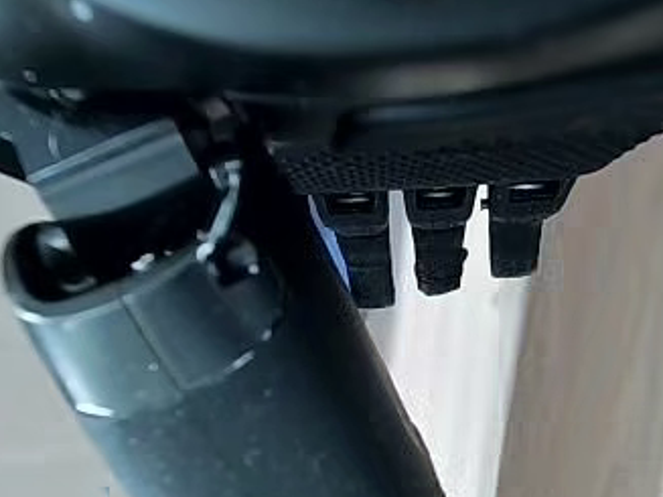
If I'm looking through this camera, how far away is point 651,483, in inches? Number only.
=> 20.7
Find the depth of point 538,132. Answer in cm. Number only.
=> 6.8
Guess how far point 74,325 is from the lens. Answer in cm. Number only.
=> 5.6
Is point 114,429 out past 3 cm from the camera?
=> yes
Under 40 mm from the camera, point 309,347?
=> no
